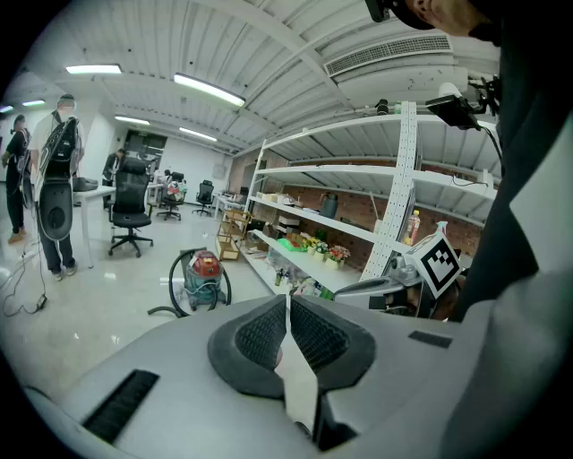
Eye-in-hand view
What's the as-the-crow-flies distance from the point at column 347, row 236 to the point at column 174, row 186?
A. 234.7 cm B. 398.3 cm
B
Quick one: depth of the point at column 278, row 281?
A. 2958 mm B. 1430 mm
B
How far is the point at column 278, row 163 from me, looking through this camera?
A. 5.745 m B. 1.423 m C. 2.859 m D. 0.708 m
C
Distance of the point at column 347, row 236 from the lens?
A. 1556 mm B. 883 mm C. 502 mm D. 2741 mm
A
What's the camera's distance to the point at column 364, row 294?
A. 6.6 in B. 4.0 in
A
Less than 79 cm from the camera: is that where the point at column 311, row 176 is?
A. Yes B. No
B
